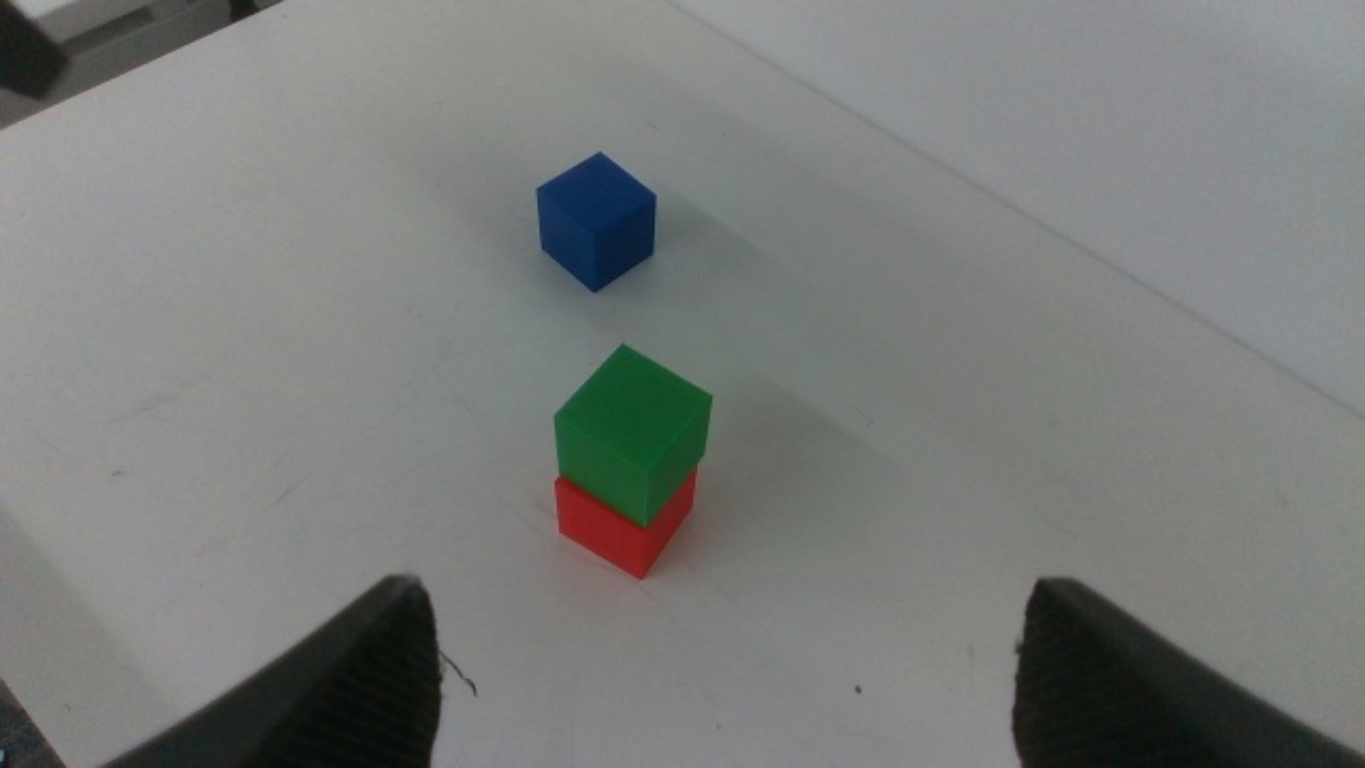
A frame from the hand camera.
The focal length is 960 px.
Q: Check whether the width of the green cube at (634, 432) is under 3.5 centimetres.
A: Nope
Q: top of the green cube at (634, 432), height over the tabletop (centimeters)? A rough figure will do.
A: 10 centimetres
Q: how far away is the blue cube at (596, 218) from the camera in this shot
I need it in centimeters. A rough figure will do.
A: 54 centimetres
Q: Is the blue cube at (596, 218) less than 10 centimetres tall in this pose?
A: Yep
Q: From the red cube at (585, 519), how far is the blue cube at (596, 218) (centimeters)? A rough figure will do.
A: 18 centimetres
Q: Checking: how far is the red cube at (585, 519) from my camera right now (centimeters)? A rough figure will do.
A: 46 centimetres
